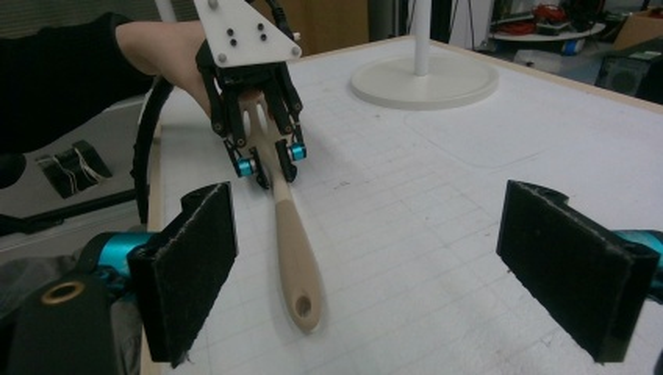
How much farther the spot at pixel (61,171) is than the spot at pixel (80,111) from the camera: 1102 millimeters.
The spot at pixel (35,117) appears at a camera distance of 354 millimeters.
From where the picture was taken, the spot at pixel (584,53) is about 2566 millimeters away.
